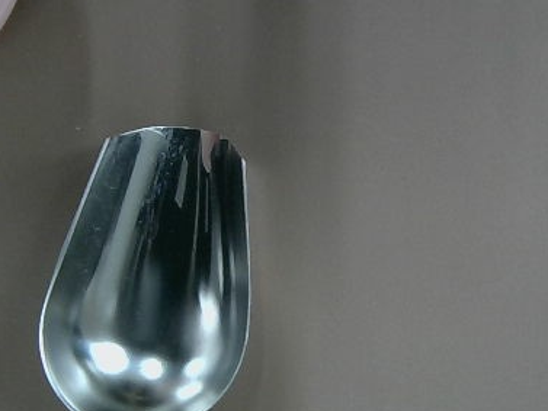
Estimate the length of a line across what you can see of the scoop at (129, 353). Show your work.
Physical size: about 9.6 cm
Opposite edges: (39, 353), (243, 353)
Size in the image = 243 - 39 = 204 px
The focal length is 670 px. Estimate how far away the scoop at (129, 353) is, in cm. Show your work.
Distance from the camera = focal length * physical size / size in the image = 670 * 9.6 / 204 = 31.5 cm
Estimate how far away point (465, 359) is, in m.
0.35
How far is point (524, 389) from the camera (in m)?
0.35
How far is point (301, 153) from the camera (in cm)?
34.7
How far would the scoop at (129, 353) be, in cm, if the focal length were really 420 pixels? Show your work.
Distance from the camera = focal length * physical size / size in the image = 420 * 9.6 / 204 = 19.8 cm
